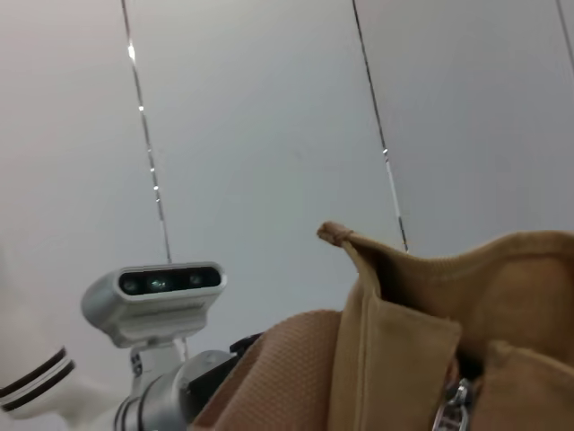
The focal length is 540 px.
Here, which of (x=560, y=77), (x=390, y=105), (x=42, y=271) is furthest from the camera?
(x=390, y=105)

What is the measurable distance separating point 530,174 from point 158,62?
21.60 inches

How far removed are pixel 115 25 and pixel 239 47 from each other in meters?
0.188

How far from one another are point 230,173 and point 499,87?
0.402 metres

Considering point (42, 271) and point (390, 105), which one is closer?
point (42, 271)

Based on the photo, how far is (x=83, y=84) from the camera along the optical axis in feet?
2.562

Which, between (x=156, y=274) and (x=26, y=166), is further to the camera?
(x=26, y=166)

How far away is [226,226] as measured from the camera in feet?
2.749

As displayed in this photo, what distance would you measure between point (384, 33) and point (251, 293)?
1.557 feet

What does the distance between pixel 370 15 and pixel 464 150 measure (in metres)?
0.308

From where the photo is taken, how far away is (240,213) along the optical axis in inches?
33.40

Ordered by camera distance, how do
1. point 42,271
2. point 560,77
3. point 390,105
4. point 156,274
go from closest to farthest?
point 156,274
point 560,77
point 42,271
point 390,105

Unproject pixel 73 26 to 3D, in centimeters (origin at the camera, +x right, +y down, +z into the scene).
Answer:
(-31.4, -27.2, 78.4)

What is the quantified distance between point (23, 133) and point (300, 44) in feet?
1.472

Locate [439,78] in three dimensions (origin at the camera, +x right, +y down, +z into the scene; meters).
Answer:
(0.213, -0.202, 0.799)

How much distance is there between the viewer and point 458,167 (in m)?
0.792

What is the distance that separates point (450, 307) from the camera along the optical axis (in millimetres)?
189

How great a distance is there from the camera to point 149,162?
803 mm

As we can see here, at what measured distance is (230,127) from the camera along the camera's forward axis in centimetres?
85.5

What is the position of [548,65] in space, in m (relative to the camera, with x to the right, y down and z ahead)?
(0.292, -0.174, 0.628)

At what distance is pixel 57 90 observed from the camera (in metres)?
0.767

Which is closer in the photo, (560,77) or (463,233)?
(560,77)

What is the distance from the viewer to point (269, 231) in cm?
86.3
